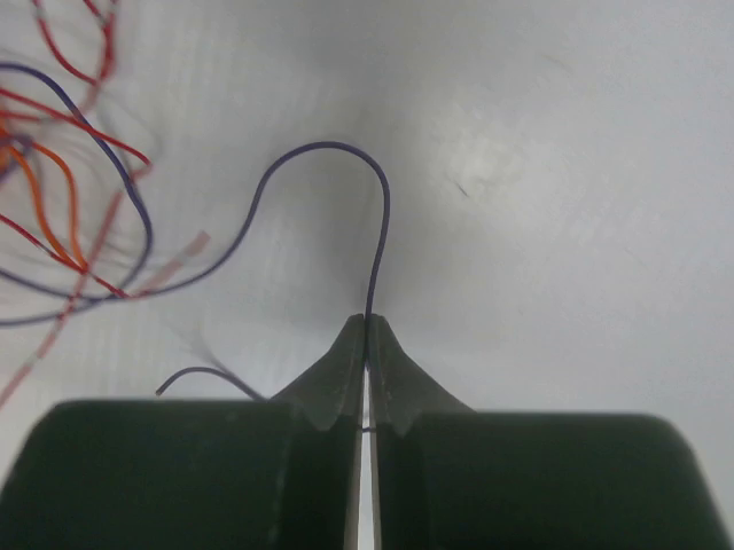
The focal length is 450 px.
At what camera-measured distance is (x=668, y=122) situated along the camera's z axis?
134 mm

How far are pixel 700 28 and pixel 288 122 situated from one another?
0.394ft

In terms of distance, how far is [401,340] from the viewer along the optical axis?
0.159m

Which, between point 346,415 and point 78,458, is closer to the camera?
point 78,458

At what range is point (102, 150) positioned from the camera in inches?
5.17

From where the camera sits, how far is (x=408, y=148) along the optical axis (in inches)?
5.29

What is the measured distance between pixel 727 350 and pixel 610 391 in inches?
1.79

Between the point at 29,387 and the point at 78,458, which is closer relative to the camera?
the point at 78,458

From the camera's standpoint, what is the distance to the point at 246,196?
138 mm

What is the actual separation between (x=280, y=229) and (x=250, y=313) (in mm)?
32

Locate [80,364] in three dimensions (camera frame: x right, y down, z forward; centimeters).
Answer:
(-10.4, 3.4, 15.9)

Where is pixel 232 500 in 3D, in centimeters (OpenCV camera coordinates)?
(-0.9, 1.5, 2.9)

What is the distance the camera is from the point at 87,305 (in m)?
0.150

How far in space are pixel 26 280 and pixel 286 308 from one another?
86 millimetres

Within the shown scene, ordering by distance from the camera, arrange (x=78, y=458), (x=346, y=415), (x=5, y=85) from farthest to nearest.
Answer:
(x=5, y=85) → (x=346, y=415) → (x=78, y=458)

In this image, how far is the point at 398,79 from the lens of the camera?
127 mm

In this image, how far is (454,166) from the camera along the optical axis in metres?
0.137

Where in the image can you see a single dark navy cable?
(384,218)
